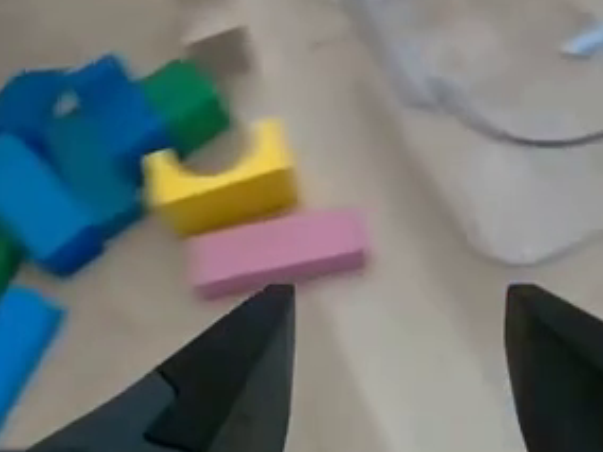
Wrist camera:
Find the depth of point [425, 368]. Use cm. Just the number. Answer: 27.7
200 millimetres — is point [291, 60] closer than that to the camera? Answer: Nope
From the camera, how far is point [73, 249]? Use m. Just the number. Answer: 0.316
